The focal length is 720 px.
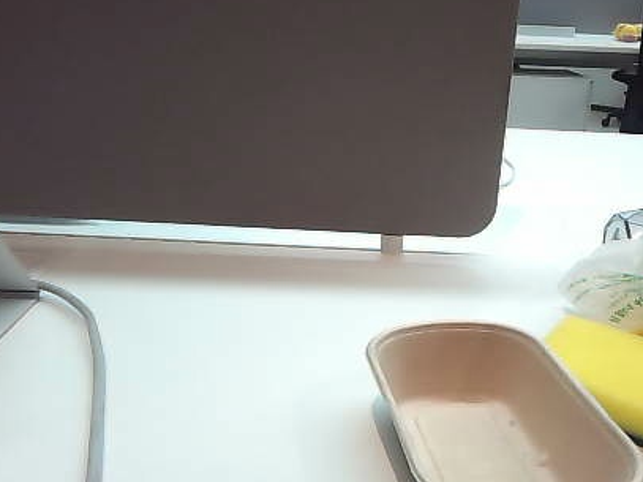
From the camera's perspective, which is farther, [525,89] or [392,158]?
[525,89]

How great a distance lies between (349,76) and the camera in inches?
25.62

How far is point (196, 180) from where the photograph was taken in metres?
0.70

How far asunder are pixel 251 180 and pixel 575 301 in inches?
12.58

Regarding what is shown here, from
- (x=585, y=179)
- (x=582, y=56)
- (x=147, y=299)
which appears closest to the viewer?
(x=147, y=299)

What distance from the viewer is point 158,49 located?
66.1 cm

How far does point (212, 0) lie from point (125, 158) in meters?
0.17

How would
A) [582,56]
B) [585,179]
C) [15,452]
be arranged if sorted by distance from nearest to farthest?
[15,452], [585,179], [582,56]

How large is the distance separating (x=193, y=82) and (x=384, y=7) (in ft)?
0.60

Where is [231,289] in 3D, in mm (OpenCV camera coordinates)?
(-76, 42, 624)

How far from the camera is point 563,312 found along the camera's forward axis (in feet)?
1.91

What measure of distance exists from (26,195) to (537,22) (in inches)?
132.44

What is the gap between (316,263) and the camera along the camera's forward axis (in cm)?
68.7

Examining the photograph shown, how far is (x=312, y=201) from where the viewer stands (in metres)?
0.69

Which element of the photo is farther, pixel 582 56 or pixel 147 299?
pixel 582 56

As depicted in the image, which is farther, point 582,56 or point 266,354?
point 582,56

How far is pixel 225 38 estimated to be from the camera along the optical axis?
65.2 cm

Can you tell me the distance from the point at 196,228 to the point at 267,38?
0.707 ft

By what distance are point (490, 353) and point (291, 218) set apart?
11.94 inches

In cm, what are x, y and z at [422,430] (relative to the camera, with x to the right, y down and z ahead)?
(6.0, 11.3, 42.0)

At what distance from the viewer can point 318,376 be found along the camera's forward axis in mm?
485

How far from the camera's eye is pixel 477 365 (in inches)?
17.81

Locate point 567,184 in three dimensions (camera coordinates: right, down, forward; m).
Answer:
(0.342, -0.080, 0.976)
